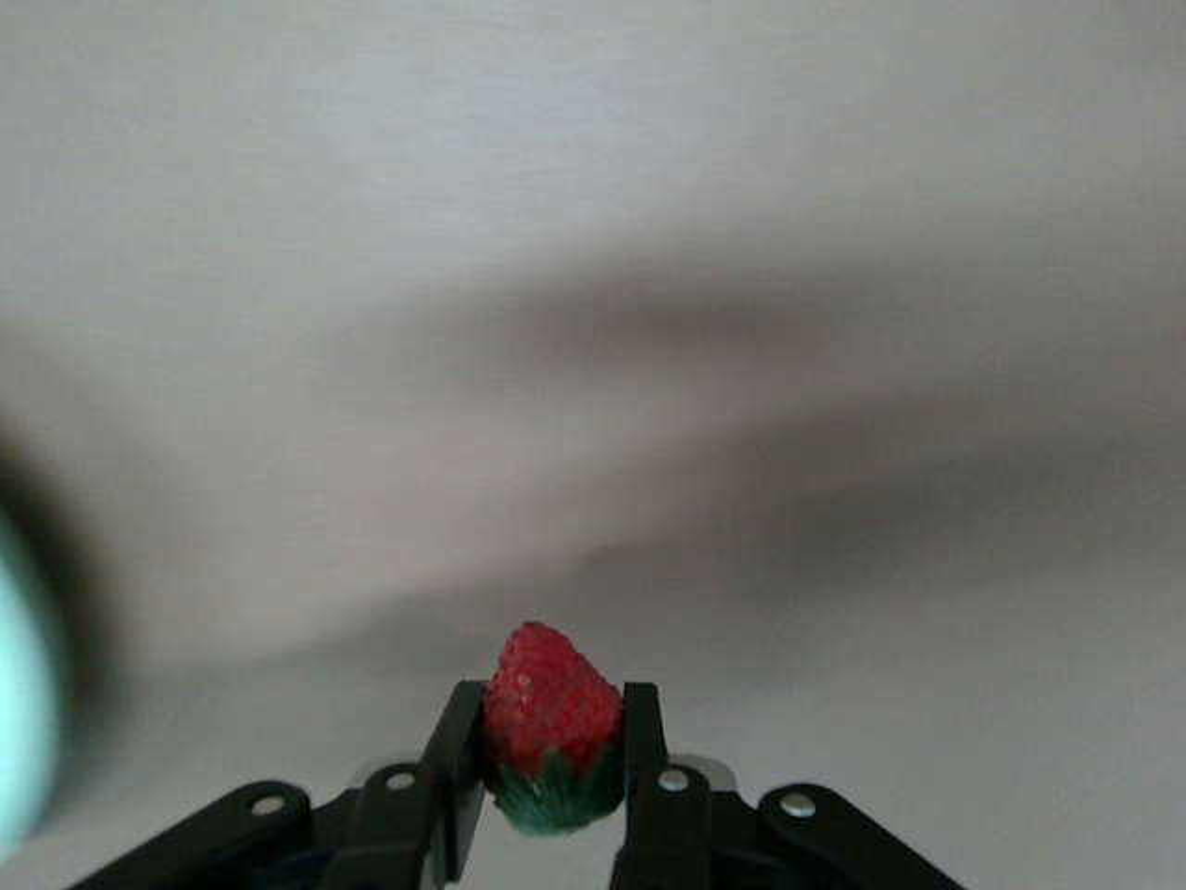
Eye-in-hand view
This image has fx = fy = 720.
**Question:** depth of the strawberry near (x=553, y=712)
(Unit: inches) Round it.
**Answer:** Roughly 5 inches.

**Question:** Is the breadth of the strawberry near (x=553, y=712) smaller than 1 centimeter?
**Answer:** no

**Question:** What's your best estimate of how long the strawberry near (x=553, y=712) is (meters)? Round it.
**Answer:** 0.04 meters.

